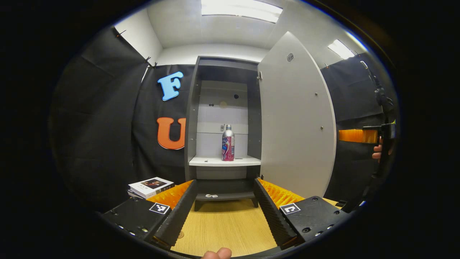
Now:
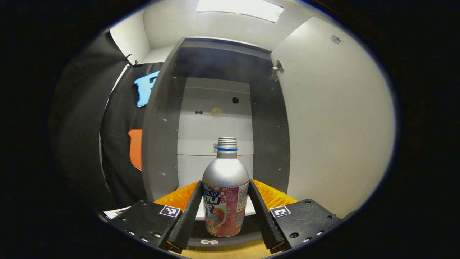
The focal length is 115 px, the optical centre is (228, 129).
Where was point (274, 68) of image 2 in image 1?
[257, 77]
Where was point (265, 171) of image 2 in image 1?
[252, 143]
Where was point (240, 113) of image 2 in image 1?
[239, 105]
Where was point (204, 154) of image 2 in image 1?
[214, 132]
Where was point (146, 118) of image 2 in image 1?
[187, 109]
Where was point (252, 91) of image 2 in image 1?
[248, 90]
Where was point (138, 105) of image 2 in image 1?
[164, 99]
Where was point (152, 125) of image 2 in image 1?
[190, 112]
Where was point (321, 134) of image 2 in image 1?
[274, 117]
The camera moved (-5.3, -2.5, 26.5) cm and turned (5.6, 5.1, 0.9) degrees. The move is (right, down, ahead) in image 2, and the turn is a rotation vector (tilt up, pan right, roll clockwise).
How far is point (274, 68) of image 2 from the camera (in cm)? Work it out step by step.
In image 1: (257, 77)
Lens distortion: too large to triangulate
Estimated depth: about 33.3 cm
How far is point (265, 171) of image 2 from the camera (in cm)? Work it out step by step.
In image 1: (252, 143)
Lens distortion: too large to triangulate
Estimated depth: about 39.9 cm
